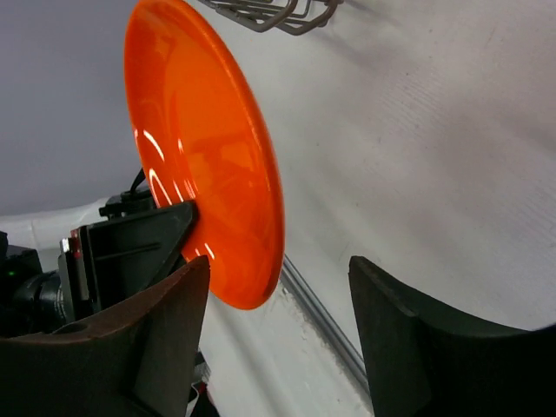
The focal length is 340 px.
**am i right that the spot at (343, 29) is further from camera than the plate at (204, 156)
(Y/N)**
Y.

